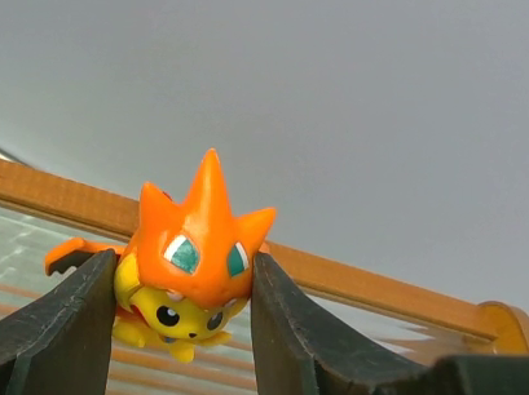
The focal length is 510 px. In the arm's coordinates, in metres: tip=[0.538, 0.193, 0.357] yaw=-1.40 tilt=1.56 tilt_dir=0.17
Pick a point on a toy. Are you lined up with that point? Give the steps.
Toy: at (185, 265)
Where the gripper would land, going straight down: (181, 264)
Gap right in the picture ≈ -0.004 m
Gap up in the picture ≈ -0.010 m
Picture right, in the arm's axes = (cos(yaw), sin(yaw)) = (cos(-1.40), sin(-1.40)) = (0.170, -0.985)
Picture up, in the arm's axes = (-sin(yaw), cos(yaw)) = (0.985, 0.170)
Move = gap right · picture right + gap up · picture up = -0.004 · (0.170, -0.985) + (-0.010) · (0.985, 0.170) = (-0.011, 0.002) m
Goal = tip + move = (0.538, 0.193) + (-0.011, 0.002) = (0.527, 0.195) m
Distance to move = √((-0.011)² + 0.002²) = 0.011 m
Lined up (within 0.02 m)? 0.011 < 0.02, so yes
